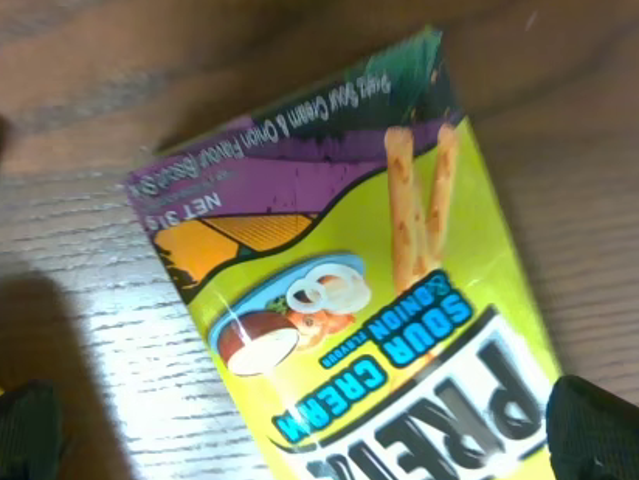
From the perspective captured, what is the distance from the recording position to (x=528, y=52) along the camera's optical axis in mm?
134

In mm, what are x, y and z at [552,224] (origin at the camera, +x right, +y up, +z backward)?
(66, 4, -146)

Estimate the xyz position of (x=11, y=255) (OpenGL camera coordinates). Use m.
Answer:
(-0.089, -0.004, -0.140)

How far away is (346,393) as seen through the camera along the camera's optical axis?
4.63 inches

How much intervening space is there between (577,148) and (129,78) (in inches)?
4.85

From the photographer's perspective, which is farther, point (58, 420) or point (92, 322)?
point (92, 322)

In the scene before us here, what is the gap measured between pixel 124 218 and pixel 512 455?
0.12 meters

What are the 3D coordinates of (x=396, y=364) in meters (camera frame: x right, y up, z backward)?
(0.017, -0.028, -0.117)

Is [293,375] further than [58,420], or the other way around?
[293,375]

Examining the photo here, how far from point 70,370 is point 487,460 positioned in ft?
0.39

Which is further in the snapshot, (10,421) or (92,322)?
(92,322)

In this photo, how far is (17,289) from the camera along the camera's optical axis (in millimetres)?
142

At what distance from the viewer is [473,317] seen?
4.56 inches

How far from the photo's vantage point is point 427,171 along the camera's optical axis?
0.11 meters

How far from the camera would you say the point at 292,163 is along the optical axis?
108mm

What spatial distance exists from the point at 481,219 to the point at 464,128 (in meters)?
0.02

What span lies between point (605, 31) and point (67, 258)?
6.27 inches

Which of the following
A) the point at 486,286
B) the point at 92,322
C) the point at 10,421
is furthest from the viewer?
the point at 92,322

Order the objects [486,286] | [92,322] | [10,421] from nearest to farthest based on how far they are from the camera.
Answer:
[10,421], [486,286], [92,322]

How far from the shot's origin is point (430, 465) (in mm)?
124

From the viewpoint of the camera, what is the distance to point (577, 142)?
14.1 centimetres

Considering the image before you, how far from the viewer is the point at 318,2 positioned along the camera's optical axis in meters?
0.13

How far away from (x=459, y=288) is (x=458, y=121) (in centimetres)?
3.6
